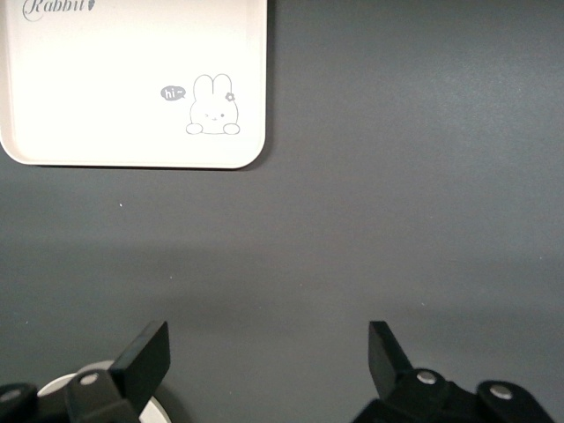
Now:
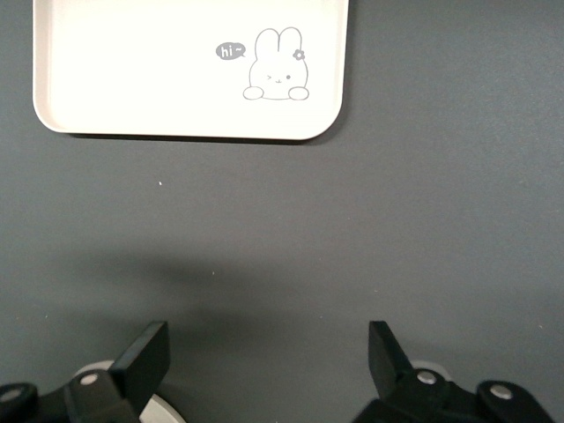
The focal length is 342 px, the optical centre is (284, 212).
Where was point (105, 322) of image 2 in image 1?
[80, 324]
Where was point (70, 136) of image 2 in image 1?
[36, 166]
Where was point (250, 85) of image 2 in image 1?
[191, 122]
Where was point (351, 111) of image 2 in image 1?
[274, 143]
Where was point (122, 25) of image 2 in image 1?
[76, 69]
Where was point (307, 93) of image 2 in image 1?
[238, 129]
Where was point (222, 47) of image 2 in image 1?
[166, 89]
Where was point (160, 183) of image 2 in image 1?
[121, 205]
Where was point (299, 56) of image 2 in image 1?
[230, 98]
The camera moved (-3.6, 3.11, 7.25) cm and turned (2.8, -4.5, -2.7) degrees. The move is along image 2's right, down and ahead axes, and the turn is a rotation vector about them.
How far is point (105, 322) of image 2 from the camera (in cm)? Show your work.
In image 1: (80, 324)
Lens distortion: small
With the camera's turn undone = (80, 324) rotated by (-2.8, 4.5, 2.7) degrees = (107, 329)
Disparity in y = 329 − 322 = 7 px, too small to triangulate
Depth ≈ 35.3 cm
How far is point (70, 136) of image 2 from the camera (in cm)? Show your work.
In image 1: (36, 166)
Lens distortion: small
With the camera's turn undone = (36, 166) rotated by (-2.8, 4.5, 2.7) degrees = (78, 174)
Disparity in y = 174 − 136 = 38 px
Pixels from centre = 174 − 212 = -38 px
Depth = (focal length × move down − pixels from centre × move ahead) / disparity = (342 × 3.11 − (-38) × 7.25) / 38 = (1063.62 − (-275.5)) / 38 = 1339.12 / 38 = 35.2 cm
